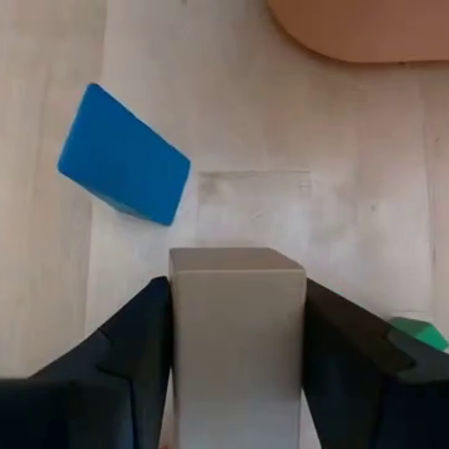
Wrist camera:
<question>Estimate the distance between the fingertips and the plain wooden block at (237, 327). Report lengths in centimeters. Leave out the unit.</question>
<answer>2.3</answer>
